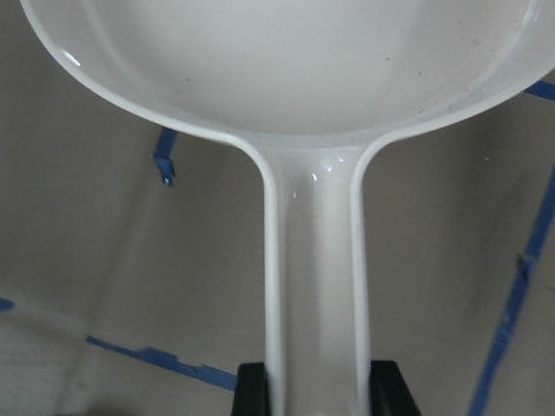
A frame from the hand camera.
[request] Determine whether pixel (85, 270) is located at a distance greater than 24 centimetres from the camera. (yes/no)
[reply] yes
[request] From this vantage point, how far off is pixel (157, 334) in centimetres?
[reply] 36.9 centimetres
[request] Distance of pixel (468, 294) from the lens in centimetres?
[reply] 36.4 centimetres
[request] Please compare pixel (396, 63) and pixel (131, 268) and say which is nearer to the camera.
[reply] pixel (396, 63)
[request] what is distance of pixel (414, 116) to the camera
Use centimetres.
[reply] 21.7 centimetres
